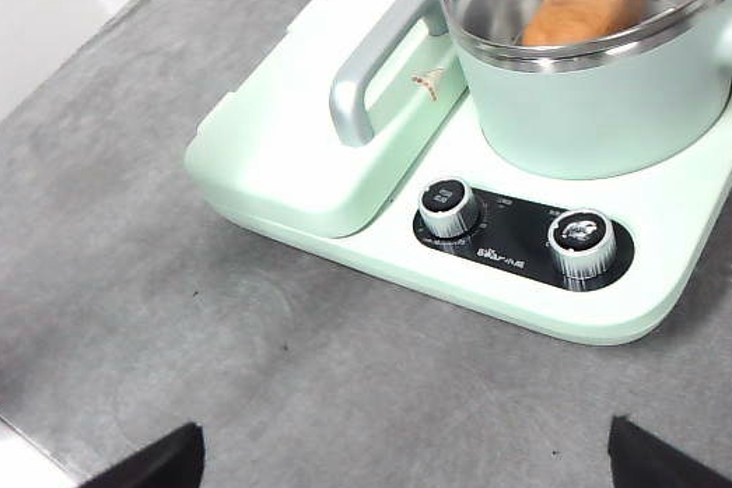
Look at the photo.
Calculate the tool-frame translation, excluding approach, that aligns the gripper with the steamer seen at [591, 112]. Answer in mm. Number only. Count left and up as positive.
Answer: (-97, 39)
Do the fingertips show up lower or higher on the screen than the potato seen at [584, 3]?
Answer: lower
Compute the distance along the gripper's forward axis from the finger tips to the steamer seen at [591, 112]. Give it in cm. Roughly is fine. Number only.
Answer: 24
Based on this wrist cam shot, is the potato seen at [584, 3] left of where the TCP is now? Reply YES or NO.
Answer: NO
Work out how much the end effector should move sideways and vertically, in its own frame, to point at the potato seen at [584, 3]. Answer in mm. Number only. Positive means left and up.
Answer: (-92, 92)
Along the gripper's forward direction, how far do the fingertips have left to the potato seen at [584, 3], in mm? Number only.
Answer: 258
